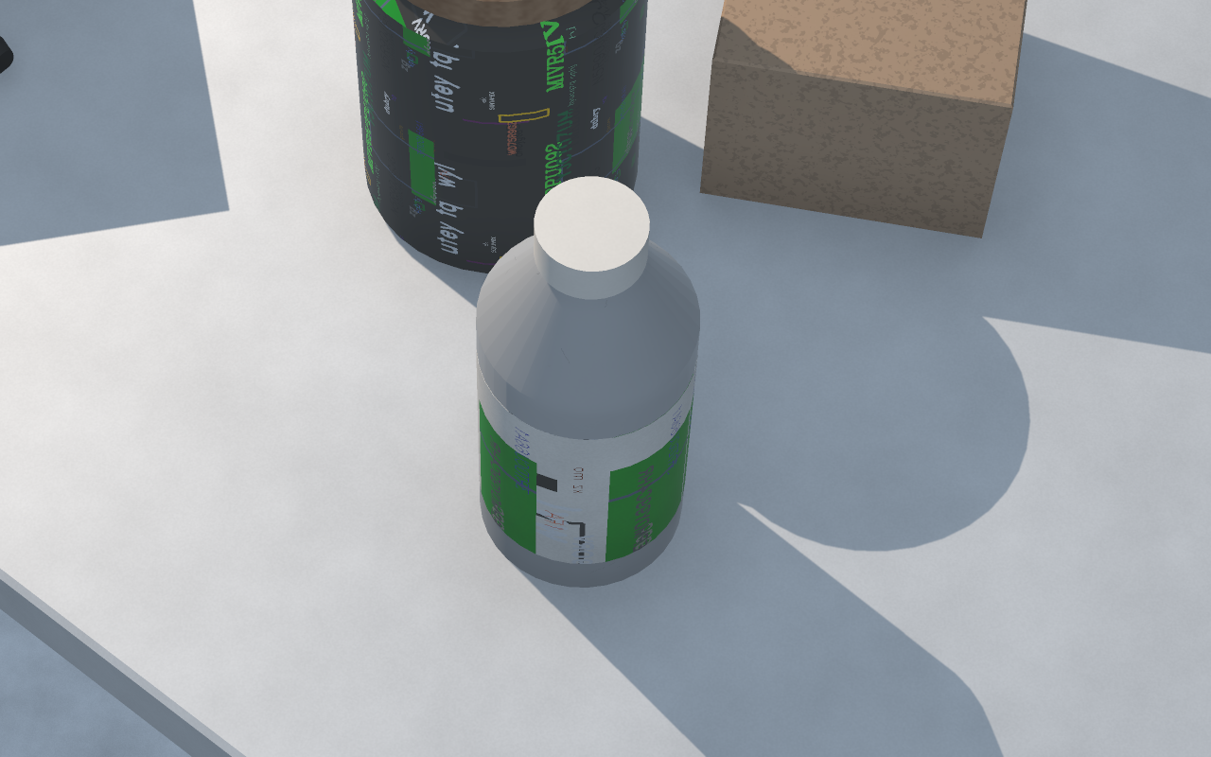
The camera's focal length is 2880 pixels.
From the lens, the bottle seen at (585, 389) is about 0.764m away.
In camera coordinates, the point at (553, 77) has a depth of 0.823m.
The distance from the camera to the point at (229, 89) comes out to 0.946m.
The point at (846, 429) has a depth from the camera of 0.884m.
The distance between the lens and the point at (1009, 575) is 0.858m.
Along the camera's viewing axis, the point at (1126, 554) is 0.863m out.
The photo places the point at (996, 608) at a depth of 0.853m.
